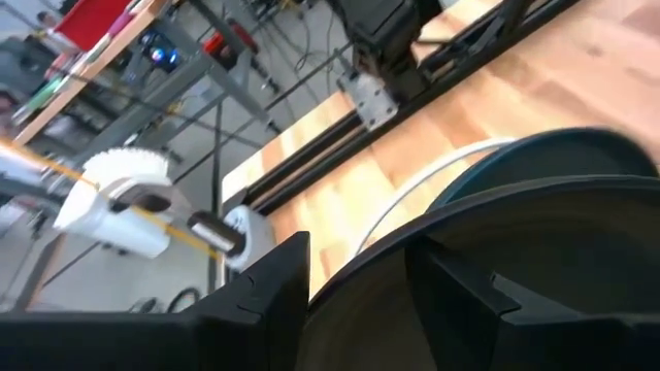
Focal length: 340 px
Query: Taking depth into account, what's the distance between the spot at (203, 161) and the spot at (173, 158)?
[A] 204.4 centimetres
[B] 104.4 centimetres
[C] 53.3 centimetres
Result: C
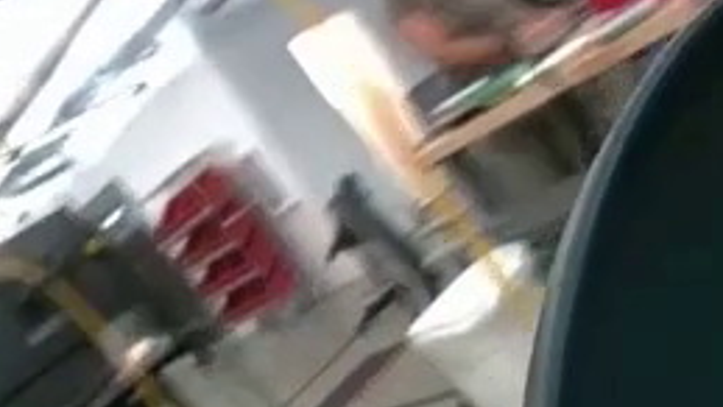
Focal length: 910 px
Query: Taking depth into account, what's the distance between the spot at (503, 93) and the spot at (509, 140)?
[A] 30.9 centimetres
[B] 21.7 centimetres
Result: A
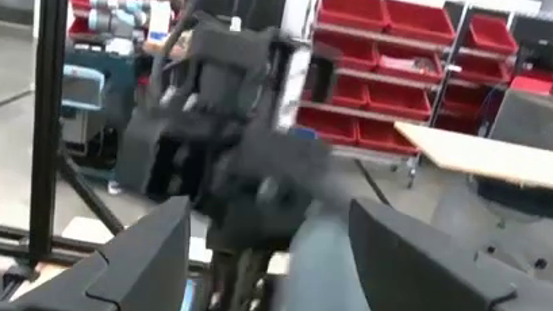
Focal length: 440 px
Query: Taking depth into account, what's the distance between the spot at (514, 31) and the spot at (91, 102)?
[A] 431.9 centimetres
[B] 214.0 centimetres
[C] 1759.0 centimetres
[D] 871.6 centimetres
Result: A
